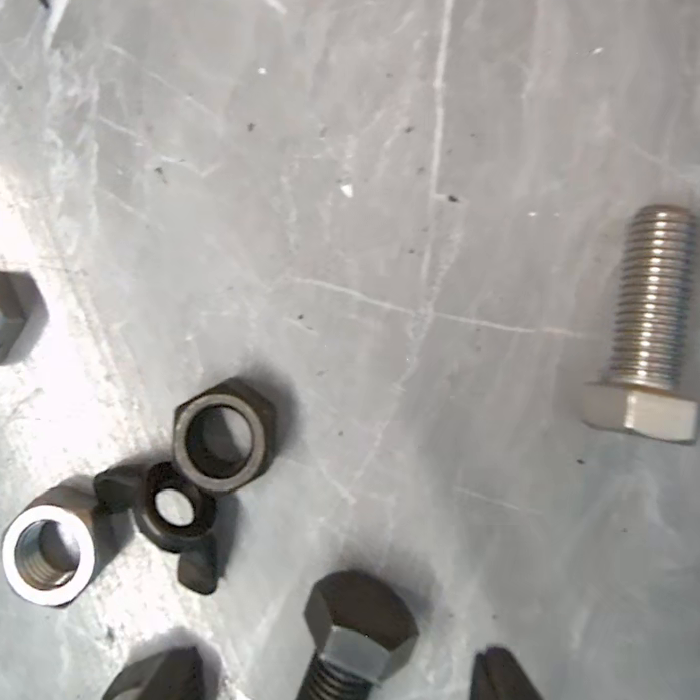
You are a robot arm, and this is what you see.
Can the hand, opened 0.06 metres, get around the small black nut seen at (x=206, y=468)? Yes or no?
Yes.

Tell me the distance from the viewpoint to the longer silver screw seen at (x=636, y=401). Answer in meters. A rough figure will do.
0.15 metres.

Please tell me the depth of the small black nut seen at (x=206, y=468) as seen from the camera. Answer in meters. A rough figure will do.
0.16 metres.

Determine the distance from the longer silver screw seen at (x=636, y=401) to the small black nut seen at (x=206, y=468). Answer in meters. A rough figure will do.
0.10 metres.

